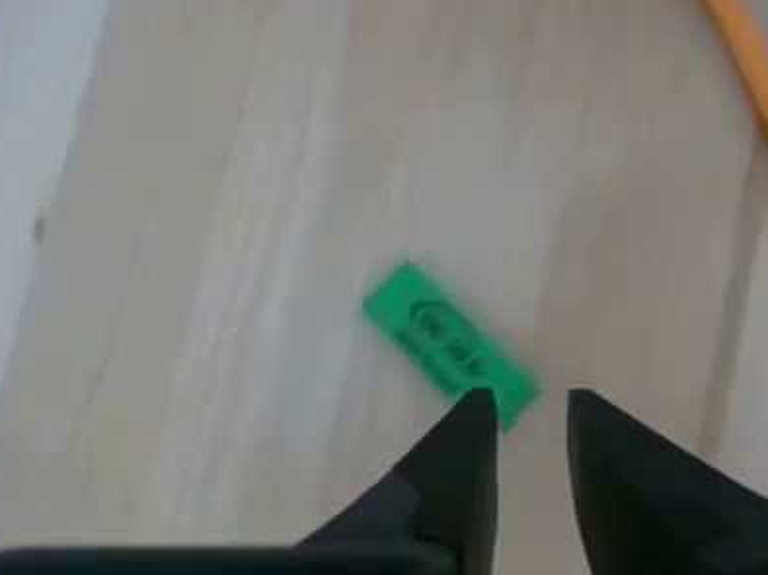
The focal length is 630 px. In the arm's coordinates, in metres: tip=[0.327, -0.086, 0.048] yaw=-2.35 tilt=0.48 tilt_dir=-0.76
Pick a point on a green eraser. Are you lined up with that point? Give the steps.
Green eraser: at (447, 344)
Going straight down, the gripper lands at: (519, 412)
Gap right in the image ≈ -0.018 m
Gap up in the image ≈ 0.017 m
Image right, in the arm's axes = (cos(yaw), sin(yaw)) = (cos(-2.35), sin(-2.35)) = (-0.703, -0.711)
Image up, in the arm's axes = (-sin(yaw), cos(yaw)) = (0.711, -0.703)
Move = gap right × image right + gap up × image up = -0.018 × (-0.703, -0.711) + 0.017 × (0.711, -0.703) = (0.025, 0.001) m
New position = tip + move = (0.327, -0.086) + (0.025, 0.001) = (0.352, -0.085) m
Length of the move = √(0.025² + 0.001²) = 0.025 m
Lined up (within 0.02 m)? 0.025 ≥ 0.02, so no
